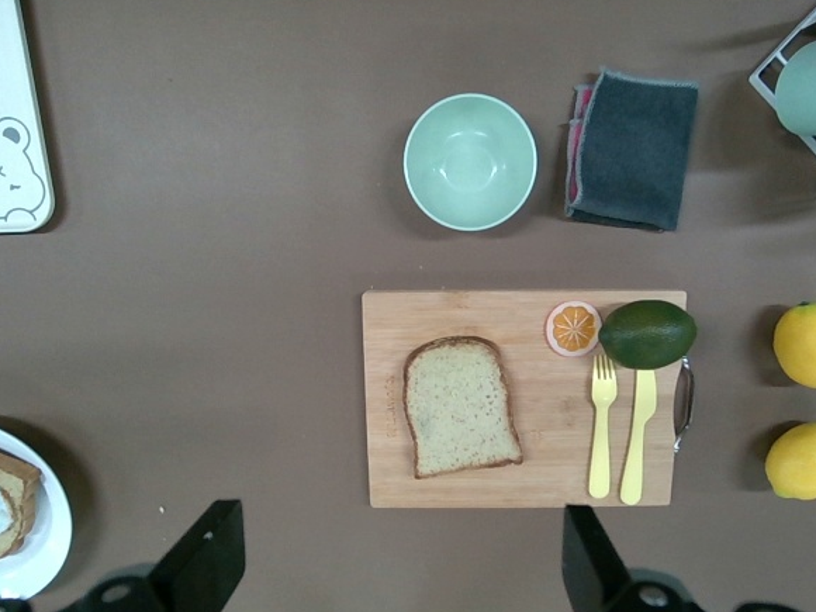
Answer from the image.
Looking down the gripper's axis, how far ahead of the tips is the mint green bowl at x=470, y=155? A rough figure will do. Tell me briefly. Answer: About 38 cm, forward only.
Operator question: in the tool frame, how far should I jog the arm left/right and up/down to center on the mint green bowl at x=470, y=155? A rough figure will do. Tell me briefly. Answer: Go 4 cm right and 17 cm up.
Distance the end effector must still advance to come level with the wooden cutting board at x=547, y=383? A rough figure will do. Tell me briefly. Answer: Around 40 cm forward.
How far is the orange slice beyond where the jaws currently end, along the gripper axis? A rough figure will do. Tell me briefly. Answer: Still 39 cm.
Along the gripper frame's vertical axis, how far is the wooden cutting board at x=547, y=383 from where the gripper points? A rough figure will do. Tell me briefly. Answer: It's 5 cm down.
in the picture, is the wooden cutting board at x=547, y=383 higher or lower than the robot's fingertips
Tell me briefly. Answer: The wooden cutting board at x=547, y=383 is higher in the picture.
